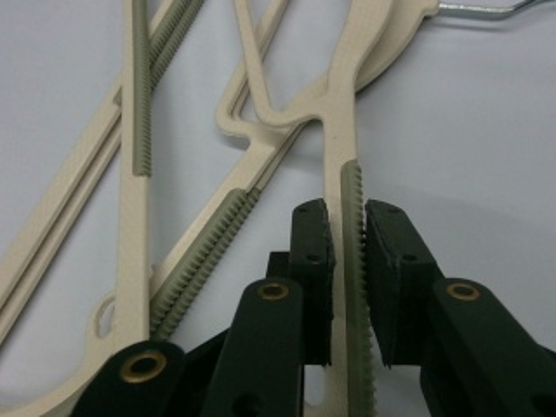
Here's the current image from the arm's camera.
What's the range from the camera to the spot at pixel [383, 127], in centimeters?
14.2
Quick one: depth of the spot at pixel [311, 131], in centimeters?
14.9
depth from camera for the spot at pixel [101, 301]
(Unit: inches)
5.6
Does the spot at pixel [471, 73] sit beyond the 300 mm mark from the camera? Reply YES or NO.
NO
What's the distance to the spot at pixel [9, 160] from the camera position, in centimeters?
19.0
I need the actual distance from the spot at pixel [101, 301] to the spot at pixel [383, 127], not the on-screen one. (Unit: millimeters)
122
